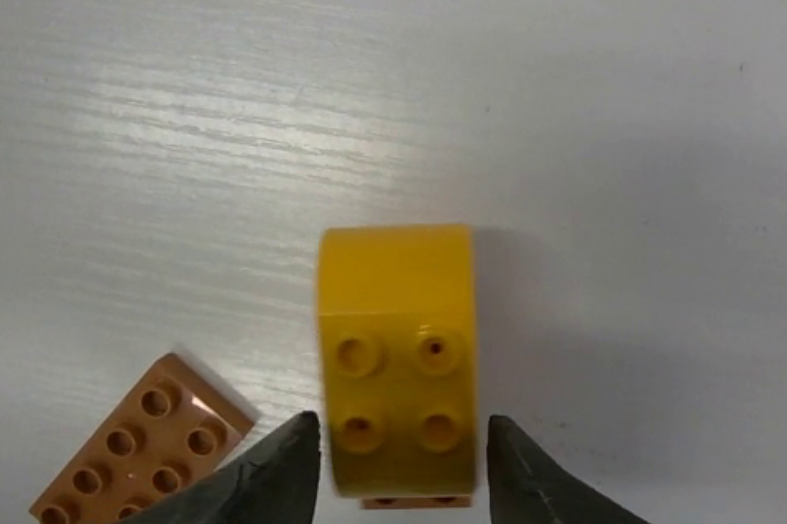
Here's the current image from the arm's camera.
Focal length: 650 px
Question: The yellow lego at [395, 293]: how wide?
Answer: Approximately 31 mm

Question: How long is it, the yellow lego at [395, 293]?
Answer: Approximately 59 mm

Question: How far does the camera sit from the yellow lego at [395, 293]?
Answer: Approximately 131 mm

